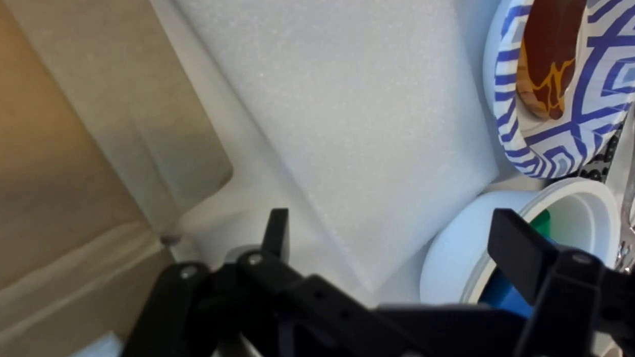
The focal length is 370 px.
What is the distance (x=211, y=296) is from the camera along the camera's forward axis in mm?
108

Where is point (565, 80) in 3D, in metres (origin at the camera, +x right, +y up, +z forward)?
(0.166, 0.066, 0.251)

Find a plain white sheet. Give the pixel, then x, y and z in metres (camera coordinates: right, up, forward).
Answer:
(355, 113), at (0.019, 0.033, 0.187)

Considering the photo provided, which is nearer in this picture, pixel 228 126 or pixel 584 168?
pixel 228 126

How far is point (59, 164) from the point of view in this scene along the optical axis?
13.3 cm

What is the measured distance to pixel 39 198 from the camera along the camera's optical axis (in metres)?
0.13

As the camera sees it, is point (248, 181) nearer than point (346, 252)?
Yes

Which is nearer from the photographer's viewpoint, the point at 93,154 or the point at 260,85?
the point at 93,154

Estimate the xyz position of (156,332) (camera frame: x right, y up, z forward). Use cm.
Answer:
(-3.7, -3.5, 8.5)

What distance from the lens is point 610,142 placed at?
29.4cm

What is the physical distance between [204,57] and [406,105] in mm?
106

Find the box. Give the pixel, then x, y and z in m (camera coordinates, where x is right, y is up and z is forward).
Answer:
[45,163], at (-0.095, 0.005, 0.131)

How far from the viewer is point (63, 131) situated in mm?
131

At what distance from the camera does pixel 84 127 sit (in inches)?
5.25

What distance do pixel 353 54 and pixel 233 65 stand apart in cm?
5.8

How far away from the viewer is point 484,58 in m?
0.22

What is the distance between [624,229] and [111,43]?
1.599 ft

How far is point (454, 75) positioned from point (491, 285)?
131 mm

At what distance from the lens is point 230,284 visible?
0.367 feet
